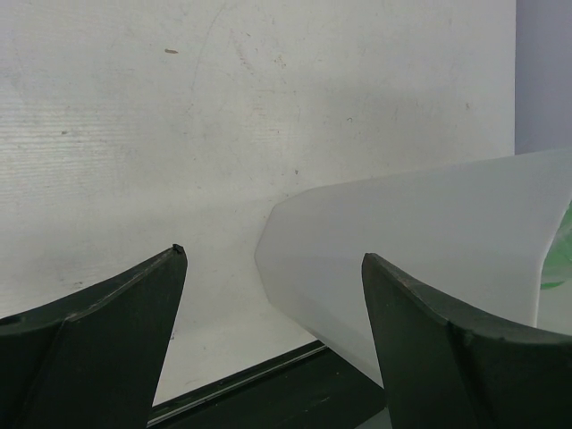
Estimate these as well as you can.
Estimate how far from the lens pixel [510, 309] is. In cm, please. Answer: ~15.8 cm
Estimate how far from the lens pixel [302, 231] is. In cm, please. Answer: ~32.5 cm
Estimate how far from the lens pixel [337, 164] is. In cm, please. Answer: ~46.0 cm
